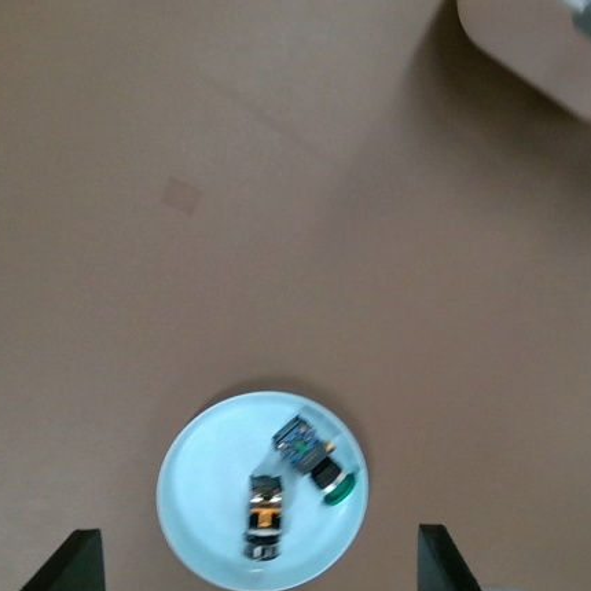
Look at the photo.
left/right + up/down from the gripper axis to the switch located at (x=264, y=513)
left: 0.018 m, down: 0.114 m
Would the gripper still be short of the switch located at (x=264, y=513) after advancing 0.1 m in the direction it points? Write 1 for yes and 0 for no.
1
